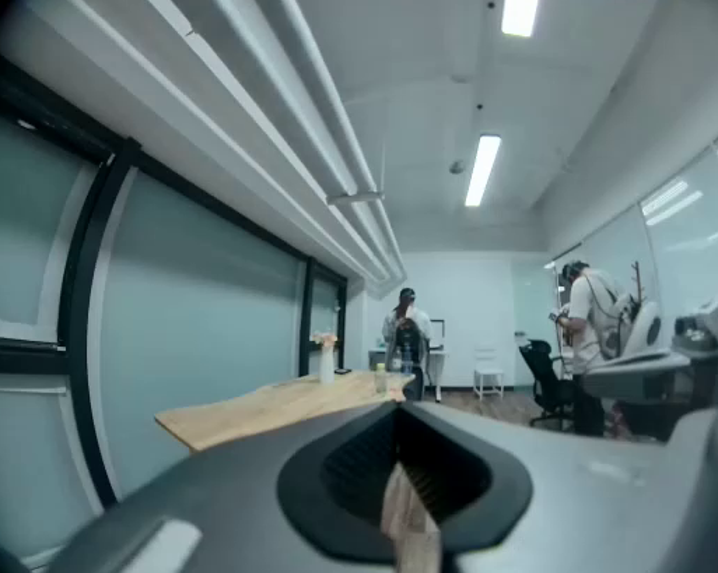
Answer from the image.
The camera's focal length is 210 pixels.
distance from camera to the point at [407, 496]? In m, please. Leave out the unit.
1.02
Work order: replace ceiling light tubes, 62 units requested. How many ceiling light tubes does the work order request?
The work order requests 62 units.
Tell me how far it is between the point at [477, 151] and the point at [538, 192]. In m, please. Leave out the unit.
2.15
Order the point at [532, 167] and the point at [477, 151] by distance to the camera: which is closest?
point at [477, 151]
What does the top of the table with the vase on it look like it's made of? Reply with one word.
Wood
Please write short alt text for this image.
A wide-angle view of a white-walled room where two people stand beyond a table.
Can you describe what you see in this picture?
It shows a bright indoor room with frosted window panels, a table holding a vase of flowers, two people further back and part of a gripper in the foreground.
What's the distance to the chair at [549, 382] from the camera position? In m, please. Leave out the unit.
1.47
